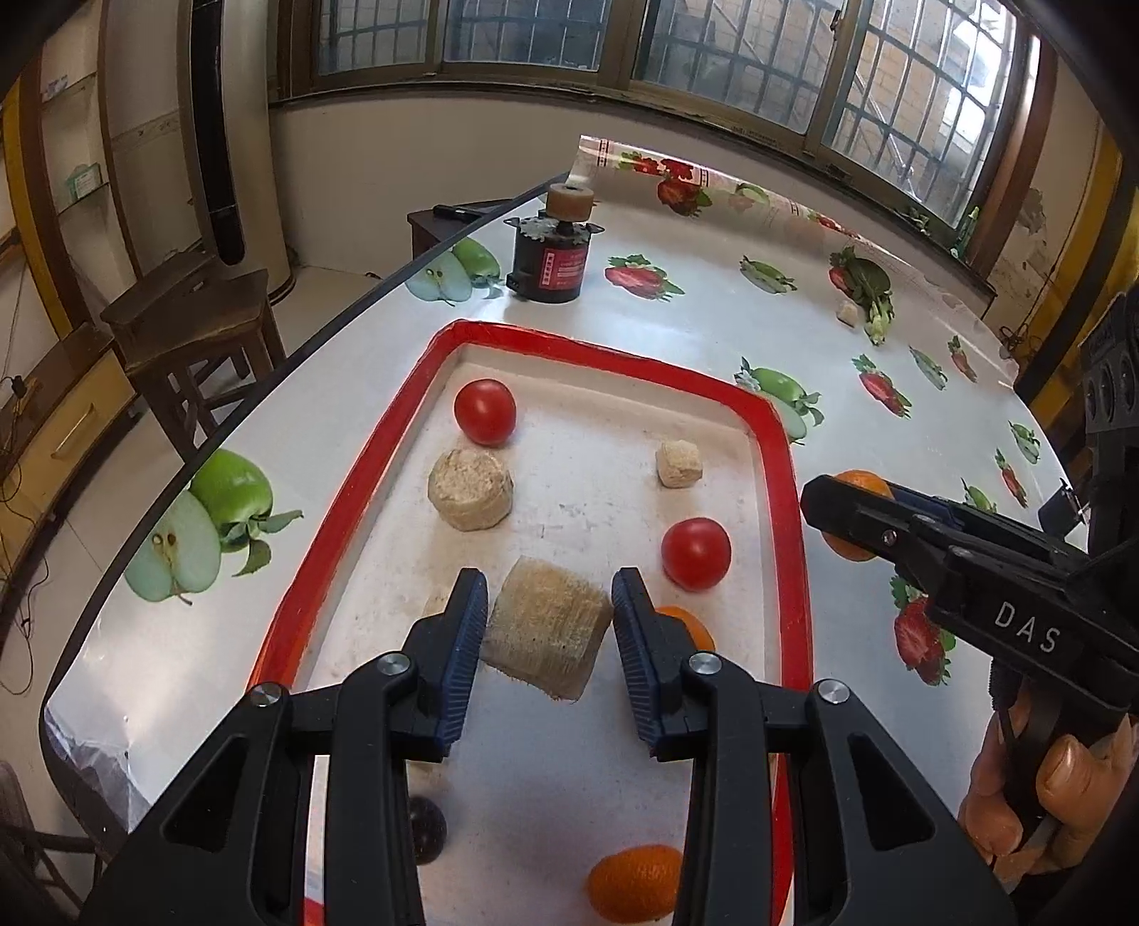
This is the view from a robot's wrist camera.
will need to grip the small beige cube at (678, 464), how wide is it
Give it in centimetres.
Around 2.4 cm, I'd say.
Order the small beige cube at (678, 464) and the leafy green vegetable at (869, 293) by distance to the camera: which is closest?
The small beige cube sits closer.
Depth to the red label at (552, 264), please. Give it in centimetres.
The depth is 30.2 cm.
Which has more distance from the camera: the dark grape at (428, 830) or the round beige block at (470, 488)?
The round beige block is deeper.
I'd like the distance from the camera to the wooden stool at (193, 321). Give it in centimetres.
Estimated at 72.4 cm.
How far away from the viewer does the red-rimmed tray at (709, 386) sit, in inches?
Roughly 9.8 in from the viewpoint.
